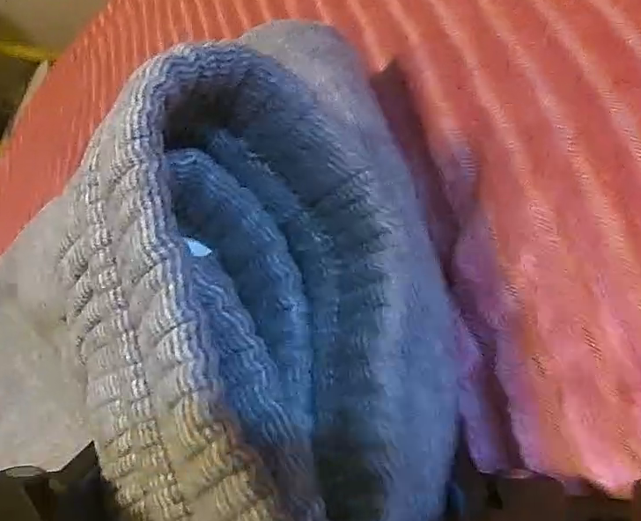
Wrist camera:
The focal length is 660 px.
How far does the point at (460, 84) lie from the point of view of this shot in centimeters?
16.5 cm.

From where this photo was taken, how far away is the point at (567, 161) in centimeters?
13.4 cm.

Which one is closer to the lens, the point at (627, 398) or the point at (635, 21), in this image?
The point at (627, 398).

